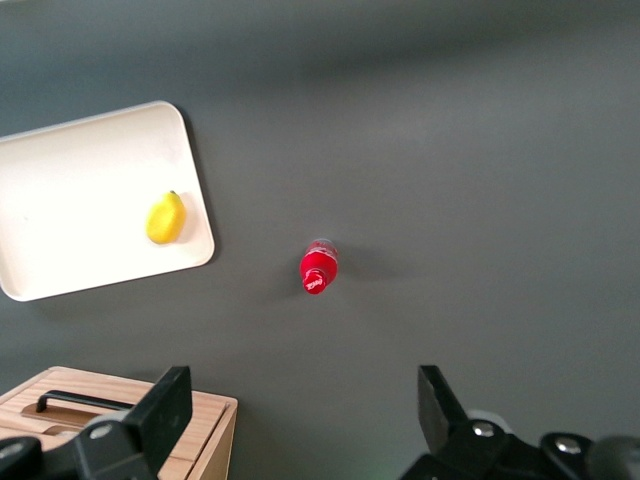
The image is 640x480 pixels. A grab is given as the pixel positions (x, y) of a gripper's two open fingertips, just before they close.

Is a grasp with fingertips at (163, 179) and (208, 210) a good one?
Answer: No

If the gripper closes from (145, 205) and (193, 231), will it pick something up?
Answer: Yes

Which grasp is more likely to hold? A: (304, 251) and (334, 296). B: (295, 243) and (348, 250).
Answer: A

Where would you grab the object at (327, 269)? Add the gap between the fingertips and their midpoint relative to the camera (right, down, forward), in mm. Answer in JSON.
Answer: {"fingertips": [[294, 269], [338, 274]], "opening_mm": 54, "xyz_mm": [-10, 39, 478]}

